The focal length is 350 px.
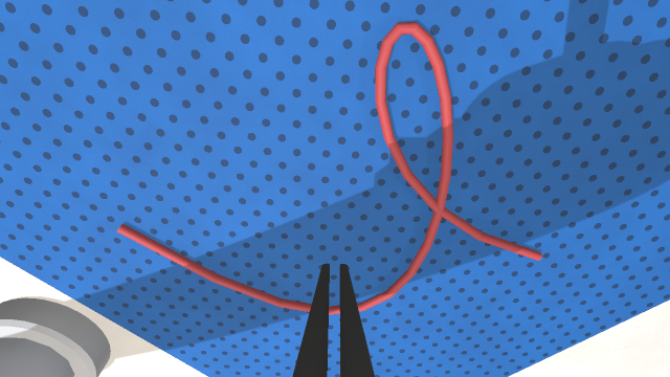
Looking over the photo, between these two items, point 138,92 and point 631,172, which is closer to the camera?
point 138,92

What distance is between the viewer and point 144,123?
186mm

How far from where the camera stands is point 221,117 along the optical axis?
0.607ft

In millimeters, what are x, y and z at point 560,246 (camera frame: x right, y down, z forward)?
(148, 38, 227)

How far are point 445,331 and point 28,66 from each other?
30.5cm

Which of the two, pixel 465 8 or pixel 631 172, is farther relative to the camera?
pixel 631 172

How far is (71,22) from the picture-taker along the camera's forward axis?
0.163 m

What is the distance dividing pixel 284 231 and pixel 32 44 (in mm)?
159

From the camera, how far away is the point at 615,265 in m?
0.234

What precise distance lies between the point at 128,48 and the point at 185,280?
149 millimetres

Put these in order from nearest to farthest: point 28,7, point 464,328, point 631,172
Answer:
point 28,7 < point 631,172 < point 464,328

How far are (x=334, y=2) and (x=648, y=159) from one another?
196mm

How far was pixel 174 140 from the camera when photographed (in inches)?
7.52

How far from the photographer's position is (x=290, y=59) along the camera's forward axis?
0.171 m

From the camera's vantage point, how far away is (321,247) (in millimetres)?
226

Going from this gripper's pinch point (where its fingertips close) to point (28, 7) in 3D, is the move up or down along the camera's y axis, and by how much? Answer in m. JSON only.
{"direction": "up", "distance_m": 0.119}

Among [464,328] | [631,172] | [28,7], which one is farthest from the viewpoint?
[464,328]

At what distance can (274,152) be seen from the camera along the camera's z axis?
195 millimetres

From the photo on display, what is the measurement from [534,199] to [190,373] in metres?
0.294

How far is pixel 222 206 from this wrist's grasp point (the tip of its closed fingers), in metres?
0.095

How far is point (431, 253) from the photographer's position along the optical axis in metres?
0.229

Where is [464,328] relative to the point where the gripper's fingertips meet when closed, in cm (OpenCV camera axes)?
(9.8, 7.0, 11.2)

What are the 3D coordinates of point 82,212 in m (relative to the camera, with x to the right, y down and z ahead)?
(-0.155, 0.014, 0.212)

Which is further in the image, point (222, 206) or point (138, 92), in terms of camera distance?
point (222, 206)

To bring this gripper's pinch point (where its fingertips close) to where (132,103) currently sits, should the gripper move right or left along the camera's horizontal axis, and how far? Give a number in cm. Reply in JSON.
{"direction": "left", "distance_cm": 10.6}

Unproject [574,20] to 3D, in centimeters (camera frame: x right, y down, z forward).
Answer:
(11.3, -7.9, 16.4)
